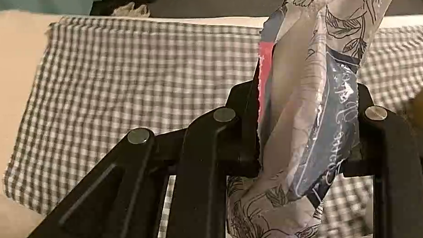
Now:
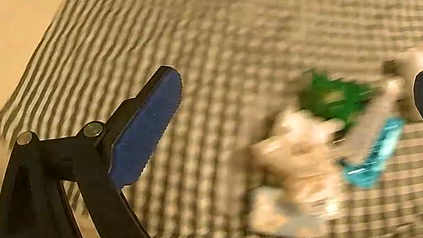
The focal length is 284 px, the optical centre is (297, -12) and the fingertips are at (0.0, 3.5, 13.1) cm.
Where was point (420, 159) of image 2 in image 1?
[339, 180]
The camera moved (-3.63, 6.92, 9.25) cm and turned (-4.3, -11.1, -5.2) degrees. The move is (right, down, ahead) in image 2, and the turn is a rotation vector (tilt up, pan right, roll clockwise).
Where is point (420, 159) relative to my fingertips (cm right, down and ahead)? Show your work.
Same point in image 1: (339, 180)
Lens distortion: too large to triangulate
Depth ≈ 27.4 cm
Right of the camera ≈ 14.8 cm
Down from the camera ≈ 20.7 cm
Offset = (right, down, depth) - fingertips = (14.8, 20.7, 27.4) - (0.0, 3.5, 13.1) = (14.8, 17.2, 14.3) cm
If I closed now, would that point be between the fingertips? no
